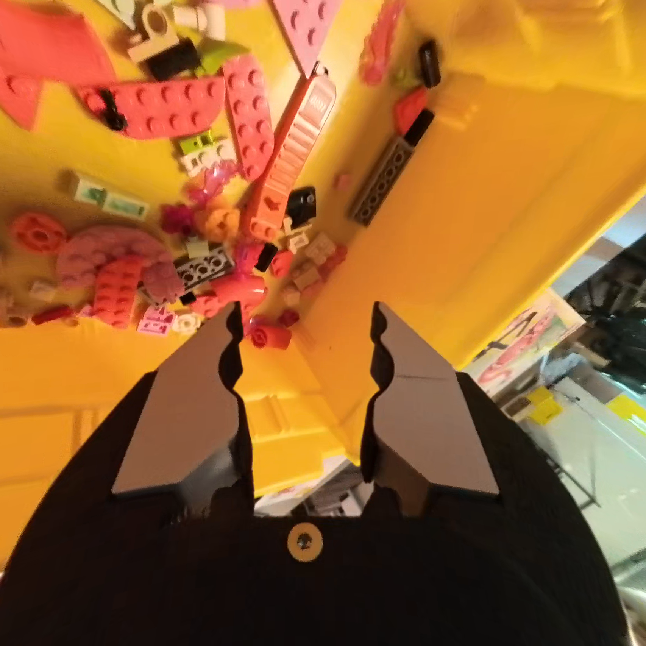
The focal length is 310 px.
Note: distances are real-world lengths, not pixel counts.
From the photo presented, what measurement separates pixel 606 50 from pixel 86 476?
0.187m

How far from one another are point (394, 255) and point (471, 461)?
0.432ft

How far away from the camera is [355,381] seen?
19.4 centimetres

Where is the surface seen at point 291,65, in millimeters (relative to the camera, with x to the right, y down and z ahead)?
(-13, -101, 123)

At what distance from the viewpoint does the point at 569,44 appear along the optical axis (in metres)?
0.107

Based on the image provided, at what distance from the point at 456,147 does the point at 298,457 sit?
180 mm

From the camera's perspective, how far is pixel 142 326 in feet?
0.531

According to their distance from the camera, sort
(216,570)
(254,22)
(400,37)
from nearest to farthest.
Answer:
(216,570), (254,22), (400,37)

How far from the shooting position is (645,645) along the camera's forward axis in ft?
11.857

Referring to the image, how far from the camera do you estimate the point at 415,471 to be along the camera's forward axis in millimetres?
65

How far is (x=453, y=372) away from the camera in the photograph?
0.093 meters

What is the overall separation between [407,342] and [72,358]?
0.485 feet

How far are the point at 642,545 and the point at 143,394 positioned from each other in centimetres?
651.0

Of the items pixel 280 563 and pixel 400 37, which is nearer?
pixel 280 563

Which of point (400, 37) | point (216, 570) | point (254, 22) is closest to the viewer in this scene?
point (216, 570)

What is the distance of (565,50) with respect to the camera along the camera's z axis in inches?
4.37

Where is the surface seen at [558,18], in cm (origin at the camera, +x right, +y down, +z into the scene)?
(7.2, -9.3, 10.0)

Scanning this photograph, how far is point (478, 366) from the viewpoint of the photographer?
0.993 feet

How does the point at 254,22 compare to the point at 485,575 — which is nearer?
the point at 485,575

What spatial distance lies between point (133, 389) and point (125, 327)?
93mm

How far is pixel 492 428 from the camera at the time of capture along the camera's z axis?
0.076 meters

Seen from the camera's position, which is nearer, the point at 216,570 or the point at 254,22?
the point at 216,570

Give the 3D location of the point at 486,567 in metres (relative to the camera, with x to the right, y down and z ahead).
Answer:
(0.025, 0.038, 0.047)
